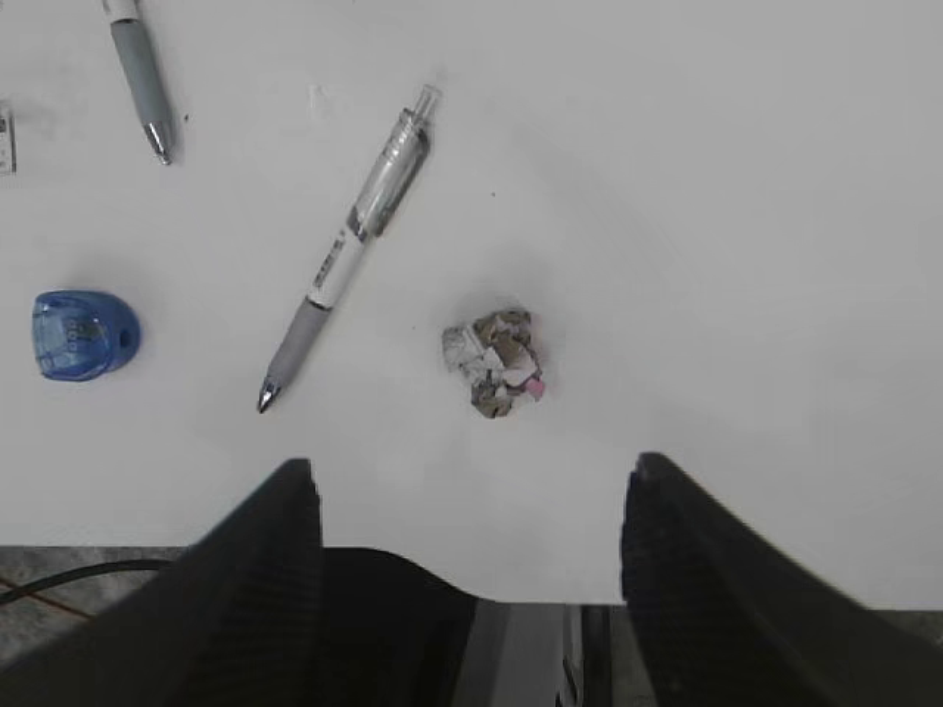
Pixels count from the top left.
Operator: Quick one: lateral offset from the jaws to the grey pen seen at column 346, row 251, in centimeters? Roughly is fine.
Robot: 4 centimeters left.
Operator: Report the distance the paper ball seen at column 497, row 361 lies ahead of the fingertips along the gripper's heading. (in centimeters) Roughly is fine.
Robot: Approximately 14 centimeters.
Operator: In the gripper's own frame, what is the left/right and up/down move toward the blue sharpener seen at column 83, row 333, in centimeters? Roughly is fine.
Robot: 16 centimeters left and 5 centimeters down.
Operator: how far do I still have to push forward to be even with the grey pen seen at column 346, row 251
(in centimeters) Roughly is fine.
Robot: Approximately 17 centimeters.
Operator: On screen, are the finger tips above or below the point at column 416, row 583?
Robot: Above.
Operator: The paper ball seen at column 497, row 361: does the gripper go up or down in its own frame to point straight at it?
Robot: Down.
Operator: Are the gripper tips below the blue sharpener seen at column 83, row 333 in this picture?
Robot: Yes.
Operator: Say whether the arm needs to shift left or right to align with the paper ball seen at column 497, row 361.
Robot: Right.
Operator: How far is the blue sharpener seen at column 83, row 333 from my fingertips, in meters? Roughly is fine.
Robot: Approximately 0.24 meters.
